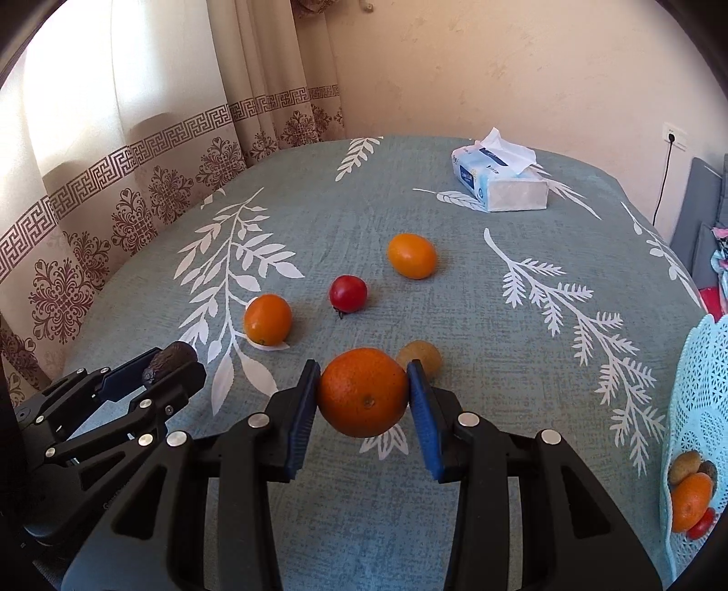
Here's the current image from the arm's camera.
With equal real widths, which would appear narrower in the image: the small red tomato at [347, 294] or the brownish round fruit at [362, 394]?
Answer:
the small red tomato
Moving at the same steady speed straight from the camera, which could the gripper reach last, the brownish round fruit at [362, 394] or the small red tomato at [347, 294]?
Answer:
the small red tomato
